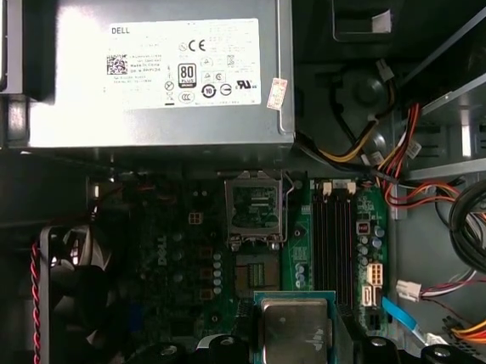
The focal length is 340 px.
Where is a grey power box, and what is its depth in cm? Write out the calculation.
Position in the image: (180, 68)
Opposite edges: (54, 69), (292, 69)
Apparent size = 292 - 54 = 238 px
Actual size ≈ 11.5 cm
Distance = focal length * actual size / apparent size = 340 * 11.5 / 238 = 16.4 cm
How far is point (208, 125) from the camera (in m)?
0.161
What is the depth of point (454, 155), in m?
0.307
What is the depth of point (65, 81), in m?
0.161
